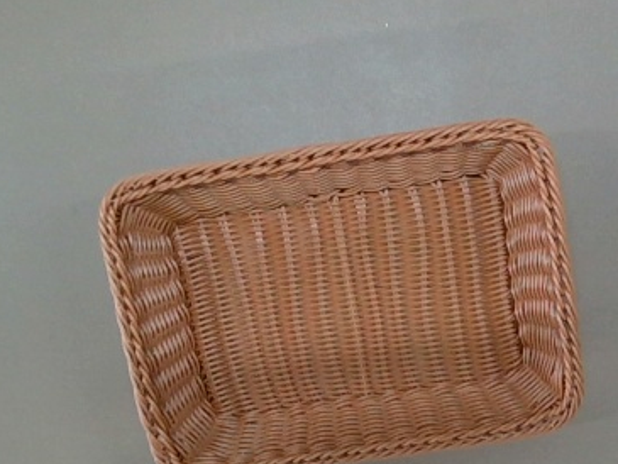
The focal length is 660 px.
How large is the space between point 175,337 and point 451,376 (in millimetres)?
230

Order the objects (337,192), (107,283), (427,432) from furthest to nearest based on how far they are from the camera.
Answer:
(107,283)
(337,192)
(427,432)

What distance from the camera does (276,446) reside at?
1.724 feet

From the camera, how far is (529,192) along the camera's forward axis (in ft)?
1.600

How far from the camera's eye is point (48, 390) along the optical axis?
58.3cm

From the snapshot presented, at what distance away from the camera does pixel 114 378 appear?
57.6 cm

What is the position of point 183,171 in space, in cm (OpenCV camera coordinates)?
(-8.9, -4.2, 49.9)

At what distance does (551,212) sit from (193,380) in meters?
0.318

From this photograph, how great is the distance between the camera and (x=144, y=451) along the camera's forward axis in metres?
0.576

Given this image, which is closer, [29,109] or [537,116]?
[537,116]

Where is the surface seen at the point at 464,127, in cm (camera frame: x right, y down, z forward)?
(11.3, -7.5, 47.3)

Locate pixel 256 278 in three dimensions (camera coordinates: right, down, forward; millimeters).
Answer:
(-42, 39, 553)

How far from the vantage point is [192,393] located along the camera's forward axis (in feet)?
1.801

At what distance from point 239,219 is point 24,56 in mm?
215

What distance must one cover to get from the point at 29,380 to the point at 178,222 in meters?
0.192

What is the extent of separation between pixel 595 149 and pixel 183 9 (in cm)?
35.2

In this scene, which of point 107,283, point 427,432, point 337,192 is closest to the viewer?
point 427,432

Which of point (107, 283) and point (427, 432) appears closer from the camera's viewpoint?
point (427, 432)

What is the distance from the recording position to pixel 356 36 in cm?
54.3

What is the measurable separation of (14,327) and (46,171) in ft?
0.443

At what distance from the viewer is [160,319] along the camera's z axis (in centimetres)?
53.3

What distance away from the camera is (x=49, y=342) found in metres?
0.581
